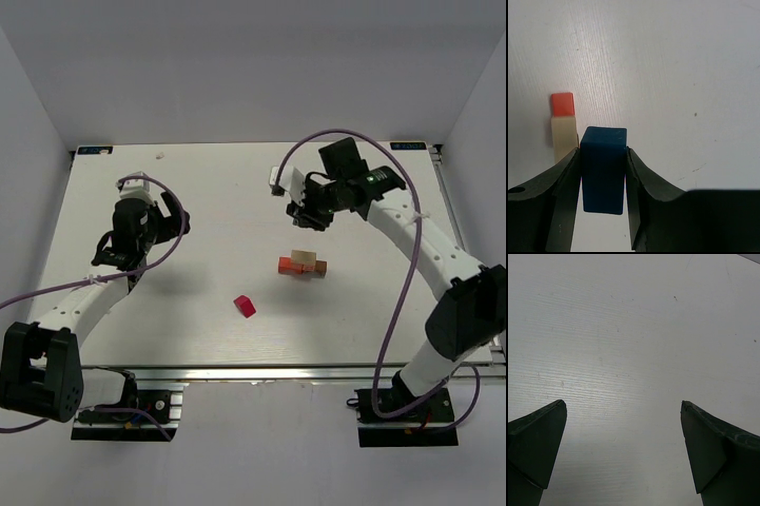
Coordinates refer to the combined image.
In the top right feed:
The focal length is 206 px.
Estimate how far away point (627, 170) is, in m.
0.123
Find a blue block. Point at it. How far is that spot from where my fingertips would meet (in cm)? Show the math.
Where the fingertips would meet: pixel (603, 152), depth ≈ 14.9 cm
Blue block: pixel (603, 173), depth ≈ 14.5 cm
Forward = object depth - fingertip depth = 14.5 - 14.9 = -0.4 cm
Right of the fingertips ≈ 0.0 cm
Down from the fingertips ≈ 1.5 cm
Total distance = sqrt(forward^2 + right^2 + down^2) = sqrt((-0.4)^2 + 0.0^2 + 1.5^2) = 1.6 cm
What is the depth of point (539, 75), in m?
0.303
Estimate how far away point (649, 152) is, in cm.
37.4
